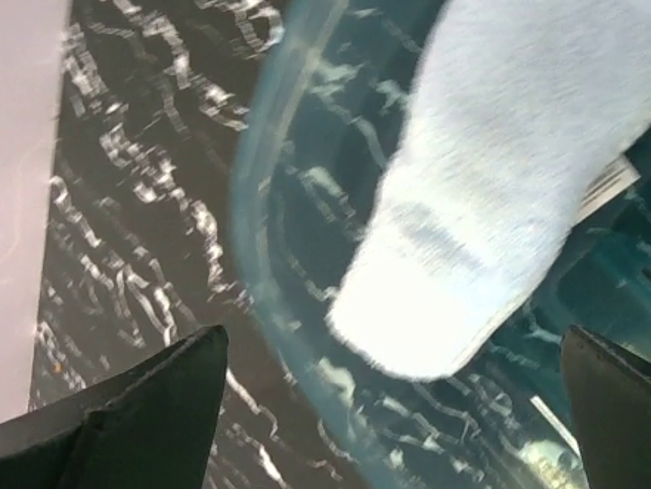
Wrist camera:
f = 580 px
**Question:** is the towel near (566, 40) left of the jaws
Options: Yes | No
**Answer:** No

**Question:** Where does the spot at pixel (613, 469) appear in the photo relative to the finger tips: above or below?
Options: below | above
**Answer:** below

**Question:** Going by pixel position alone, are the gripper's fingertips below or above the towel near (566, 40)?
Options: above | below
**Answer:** below

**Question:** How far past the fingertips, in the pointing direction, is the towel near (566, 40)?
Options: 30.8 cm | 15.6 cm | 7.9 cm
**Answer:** 7.9 cm

